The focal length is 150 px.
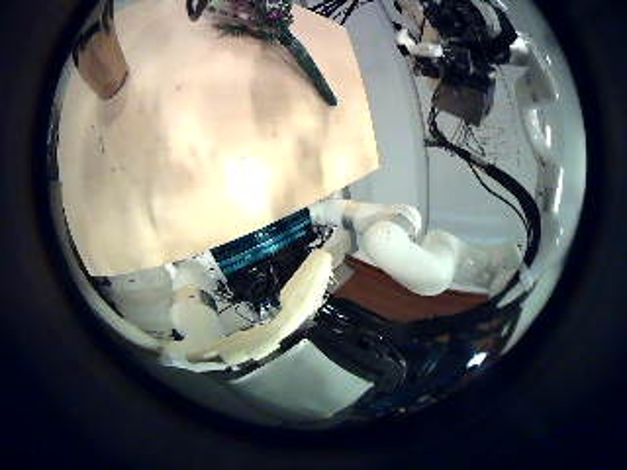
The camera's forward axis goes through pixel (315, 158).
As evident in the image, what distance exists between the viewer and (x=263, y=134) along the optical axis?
35.7 centimetres

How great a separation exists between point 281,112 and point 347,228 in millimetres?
374

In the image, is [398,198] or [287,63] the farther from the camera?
[398,198]

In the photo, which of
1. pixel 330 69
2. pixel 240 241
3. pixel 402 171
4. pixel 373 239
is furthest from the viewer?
pixel 402 171

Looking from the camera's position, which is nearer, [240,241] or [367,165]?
[240,241]

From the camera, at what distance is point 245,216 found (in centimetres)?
31.6

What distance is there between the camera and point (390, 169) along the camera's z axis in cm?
112.9

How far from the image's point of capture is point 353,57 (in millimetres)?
640

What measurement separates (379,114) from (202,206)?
1212 mm

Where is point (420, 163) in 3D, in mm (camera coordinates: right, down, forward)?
(760, 34, 941)

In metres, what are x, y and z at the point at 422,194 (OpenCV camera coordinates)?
(0.813, 0.275, 0.963)

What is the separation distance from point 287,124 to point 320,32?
1.520 feet

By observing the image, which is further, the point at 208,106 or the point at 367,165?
the point at 367,165

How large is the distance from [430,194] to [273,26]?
1.298 m

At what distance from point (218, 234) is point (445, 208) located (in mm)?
1307

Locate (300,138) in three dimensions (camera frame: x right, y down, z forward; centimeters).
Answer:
(-4.3, -6.0, 42.6)

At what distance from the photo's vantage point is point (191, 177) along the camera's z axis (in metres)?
0.248

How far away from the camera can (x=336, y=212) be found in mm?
431

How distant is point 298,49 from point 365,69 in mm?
955

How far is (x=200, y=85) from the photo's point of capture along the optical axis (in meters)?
0.259

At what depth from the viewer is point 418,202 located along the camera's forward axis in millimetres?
995

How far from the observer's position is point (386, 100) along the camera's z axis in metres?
1.024

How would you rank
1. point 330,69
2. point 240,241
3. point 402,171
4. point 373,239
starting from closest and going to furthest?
point 373,239, point 240,241, point 330,69, point 402,171
